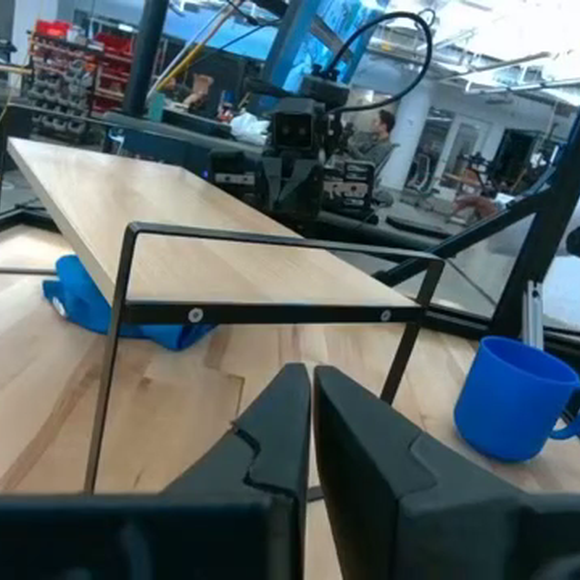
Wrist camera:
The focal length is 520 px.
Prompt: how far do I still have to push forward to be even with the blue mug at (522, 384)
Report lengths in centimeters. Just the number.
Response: 32.6

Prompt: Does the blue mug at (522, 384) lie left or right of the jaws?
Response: right

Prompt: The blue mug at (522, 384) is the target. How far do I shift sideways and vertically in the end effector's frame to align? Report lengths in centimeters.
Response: right: 22.7 / down: 18.5

